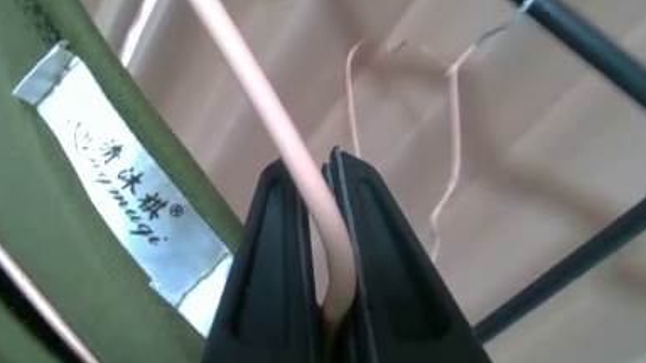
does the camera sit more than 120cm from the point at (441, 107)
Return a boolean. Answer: false
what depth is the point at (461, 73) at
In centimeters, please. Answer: 65.8cm
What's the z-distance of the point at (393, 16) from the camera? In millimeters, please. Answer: 633mm
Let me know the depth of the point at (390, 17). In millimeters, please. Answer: 635mm
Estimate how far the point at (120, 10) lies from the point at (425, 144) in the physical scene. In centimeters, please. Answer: 45.6cm
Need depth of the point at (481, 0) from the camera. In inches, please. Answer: 24.0in
